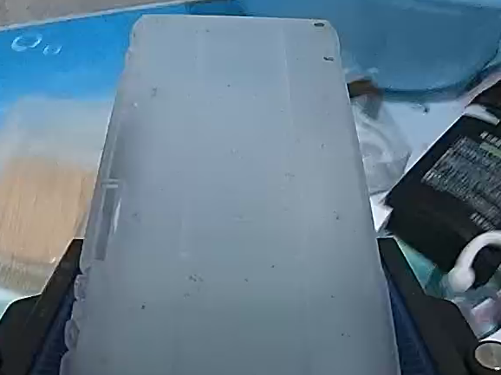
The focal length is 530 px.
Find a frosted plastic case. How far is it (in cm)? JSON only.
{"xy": [232, 300], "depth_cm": 9.2}
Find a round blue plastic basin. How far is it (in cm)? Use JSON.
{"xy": [420, 19], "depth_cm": 25.3}
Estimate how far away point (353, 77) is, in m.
0.26
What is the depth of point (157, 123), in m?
0.12
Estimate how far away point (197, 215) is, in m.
0.10
